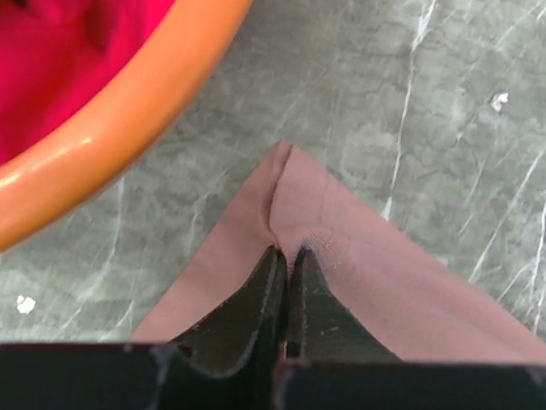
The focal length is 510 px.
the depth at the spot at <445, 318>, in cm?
The depth is 26.5 cm.
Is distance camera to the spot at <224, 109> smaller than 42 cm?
yes
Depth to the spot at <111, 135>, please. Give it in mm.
Somewhere near 69 mm.
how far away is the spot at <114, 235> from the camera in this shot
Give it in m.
Somewhere near 0.232 m.
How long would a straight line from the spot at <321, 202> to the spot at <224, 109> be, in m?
Roughly 0.064 m in a straight line.
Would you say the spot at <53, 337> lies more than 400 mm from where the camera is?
no
